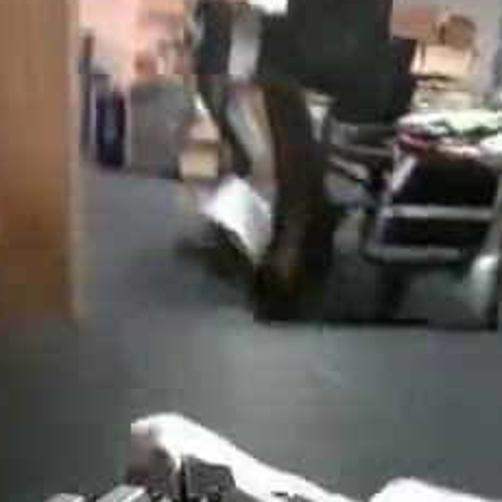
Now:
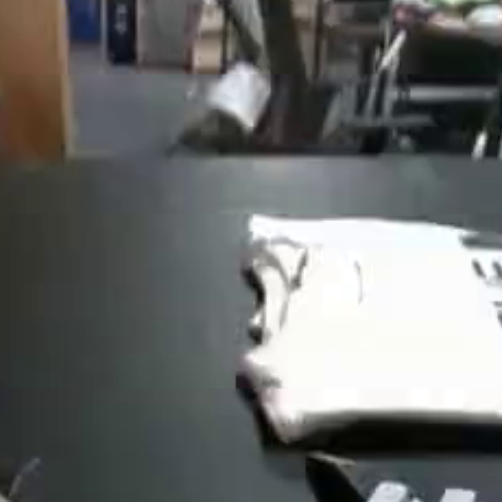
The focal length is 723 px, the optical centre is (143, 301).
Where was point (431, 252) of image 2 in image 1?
out of view
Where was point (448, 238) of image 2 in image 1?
out of view
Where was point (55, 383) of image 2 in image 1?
out of view
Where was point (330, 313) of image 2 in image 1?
out of view
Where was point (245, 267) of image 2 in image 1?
out of view
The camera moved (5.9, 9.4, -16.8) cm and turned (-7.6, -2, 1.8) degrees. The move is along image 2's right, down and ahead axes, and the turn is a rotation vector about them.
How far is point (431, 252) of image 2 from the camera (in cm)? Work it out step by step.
Match in image 1: out of view, so can't triangulate
Depth ≈ 46.4 cm
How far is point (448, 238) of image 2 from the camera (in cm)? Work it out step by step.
Match in image 1: out of view, so can't triangulate
Depth ≈ 48.6 cm
